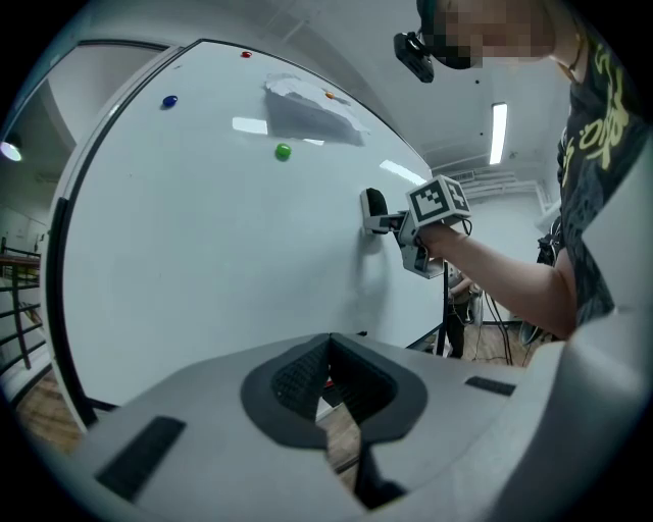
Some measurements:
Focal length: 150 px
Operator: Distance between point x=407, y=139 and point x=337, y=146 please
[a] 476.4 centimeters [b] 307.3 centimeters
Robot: [b] 307.3 centimeters
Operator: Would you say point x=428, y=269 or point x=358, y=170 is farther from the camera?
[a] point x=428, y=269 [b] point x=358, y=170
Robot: [b] point x=358, y=170
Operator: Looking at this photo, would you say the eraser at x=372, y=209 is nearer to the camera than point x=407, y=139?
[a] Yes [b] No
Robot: [a] Yes
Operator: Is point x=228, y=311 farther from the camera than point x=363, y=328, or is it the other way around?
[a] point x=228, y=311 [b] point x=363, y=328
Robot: [b] point x=363, y=328
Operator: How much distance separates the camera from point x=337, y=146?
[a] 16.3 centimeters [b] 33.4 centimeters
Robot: [b] 33.4 centimeters
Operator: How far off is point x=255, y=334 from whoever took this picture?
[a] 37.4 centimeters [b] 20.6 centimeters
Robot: [b] 20.6 centimeters
